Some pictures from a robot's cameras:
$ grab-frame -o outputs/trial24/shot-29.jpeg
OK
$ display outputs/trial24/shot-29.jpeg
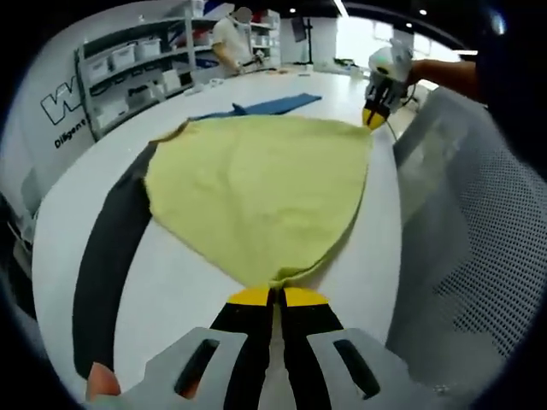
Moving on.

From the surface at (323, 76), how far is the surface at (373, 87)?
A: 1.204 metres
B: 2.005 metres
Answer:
A
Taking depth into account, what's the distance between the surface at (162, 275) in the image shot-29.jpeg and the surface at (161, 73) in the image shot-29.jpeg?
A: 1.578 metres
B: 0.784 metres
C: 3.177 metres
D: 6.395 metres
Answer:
C
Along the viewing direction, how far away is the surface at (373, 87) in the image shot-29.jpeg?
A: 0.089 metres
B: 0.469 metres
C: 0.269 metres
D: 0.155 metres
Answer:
C
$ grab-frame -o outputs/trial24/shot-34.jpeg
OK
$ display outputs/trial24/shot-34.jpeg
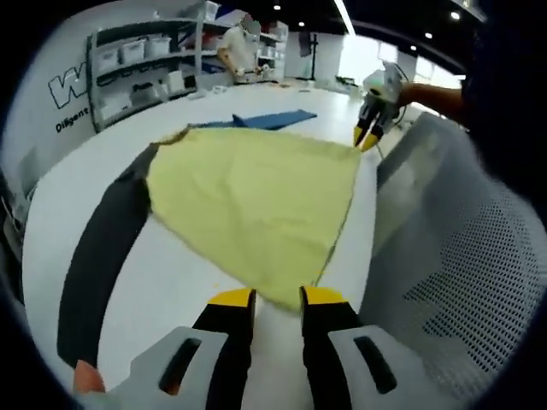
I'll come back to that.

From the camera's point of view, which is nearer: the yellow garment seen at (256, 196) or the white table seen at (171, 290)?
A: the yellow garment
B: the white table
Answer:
B
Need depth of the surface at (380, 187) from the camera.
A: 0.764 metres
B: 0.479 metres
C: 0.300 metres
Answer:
C
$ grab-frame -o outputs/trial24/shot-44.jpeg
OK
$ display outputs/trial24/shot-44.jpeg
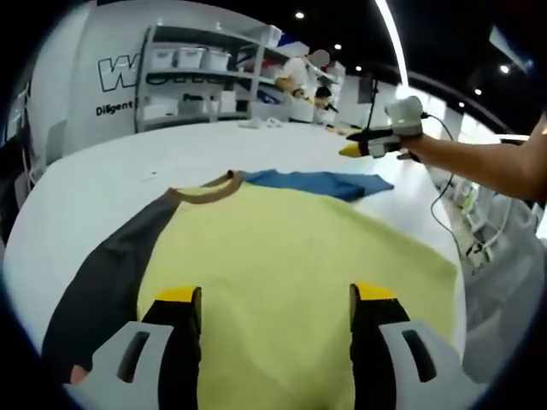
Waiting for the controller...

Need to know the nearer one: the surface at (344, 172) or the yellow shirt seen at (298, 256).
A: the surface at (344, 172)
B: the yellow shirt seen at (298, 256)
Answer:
B
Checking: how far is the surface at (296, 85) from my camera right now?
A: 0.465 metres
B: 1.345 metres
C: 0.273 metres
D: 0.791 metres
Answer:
B
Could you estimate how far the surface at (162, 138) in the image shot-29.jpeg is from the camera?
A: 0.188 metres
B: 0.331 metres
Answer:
B
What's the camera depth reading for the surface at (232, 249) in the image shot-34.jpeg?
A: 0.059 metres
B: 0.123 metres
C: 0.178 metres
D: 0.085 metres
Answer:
C
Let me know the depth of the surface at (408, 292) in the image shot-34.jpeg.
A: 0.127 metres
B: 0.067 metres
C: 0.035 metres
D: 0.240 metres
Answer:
A
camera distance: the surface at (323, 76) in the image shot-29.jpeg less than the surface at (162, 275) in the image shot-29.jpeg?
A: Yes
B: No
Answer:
B
